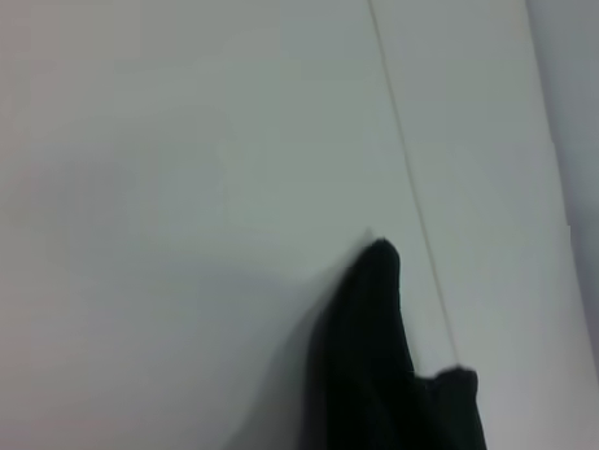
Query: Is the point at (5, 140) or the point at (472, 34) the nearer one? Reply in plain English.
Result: The point at (5, 140) is closest.
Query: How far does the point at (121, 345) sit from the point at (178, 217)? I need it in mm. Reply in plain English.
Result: Approximately 39 millimetres.
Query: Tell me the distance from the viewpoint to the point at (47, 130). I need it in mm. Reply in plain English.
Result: I'd estimate 152 millimetres.
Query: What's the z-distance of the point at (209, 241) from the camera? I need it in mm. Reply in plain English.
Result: The depth is 203 millimetres.
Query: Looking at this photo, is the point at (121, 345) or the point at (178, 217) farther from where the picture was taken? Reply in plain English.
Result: the point at (178, 217)
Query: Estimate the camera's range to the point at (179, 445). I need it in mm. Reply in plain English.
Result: I'd estimate 178 millimetres.
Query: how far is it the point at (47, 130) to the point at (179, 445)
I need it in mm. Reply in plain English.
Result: About 76 millimetres apart.
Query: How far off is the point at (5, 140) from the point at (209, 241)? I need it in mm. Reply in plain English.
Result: I'd say 71 millimetres.
